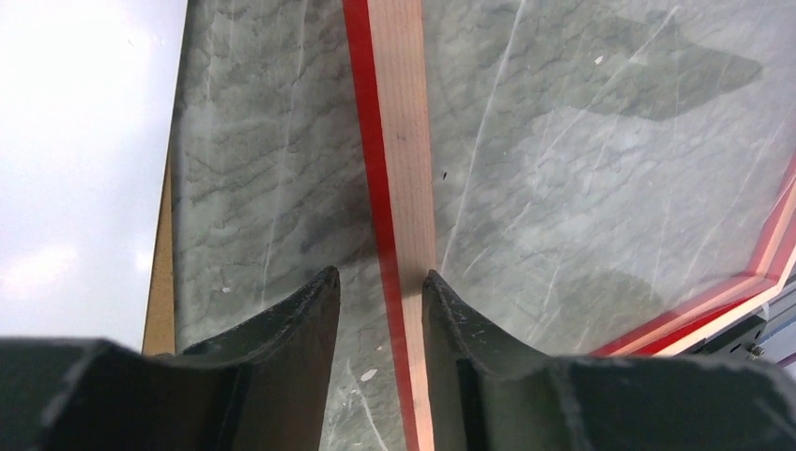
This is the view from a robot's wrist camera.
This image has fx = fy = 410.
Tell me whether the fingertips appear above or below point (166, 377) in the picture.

Above.

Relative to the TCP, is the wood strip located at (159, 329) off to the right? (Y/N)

N.

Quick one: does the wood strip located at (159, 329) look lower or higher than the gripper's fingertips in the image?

Lower.

